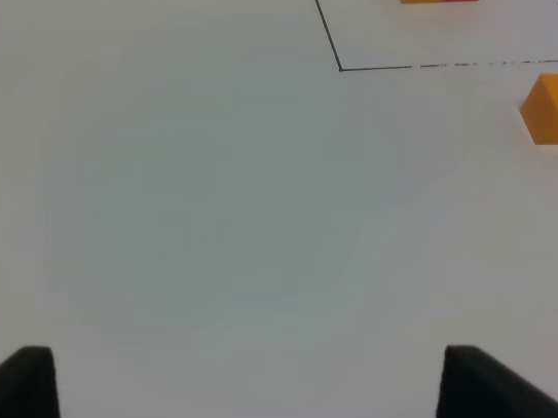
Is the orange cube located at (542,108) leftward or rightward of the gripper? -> right
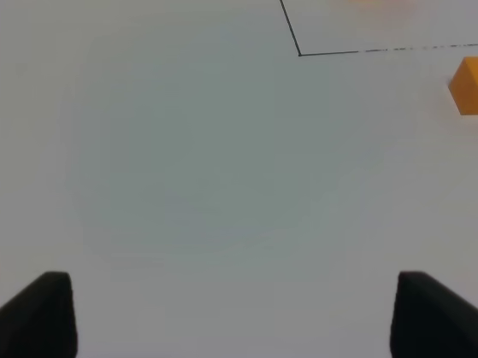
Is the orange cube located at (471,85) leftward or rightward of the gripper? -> right
